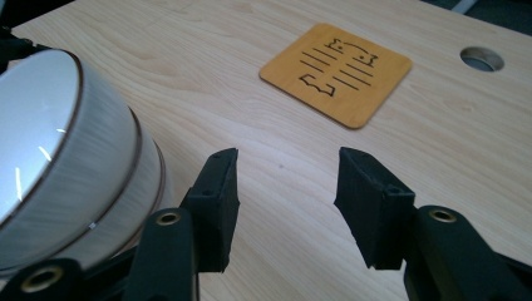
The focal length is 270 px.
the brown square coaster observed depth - 32.2 centimeters
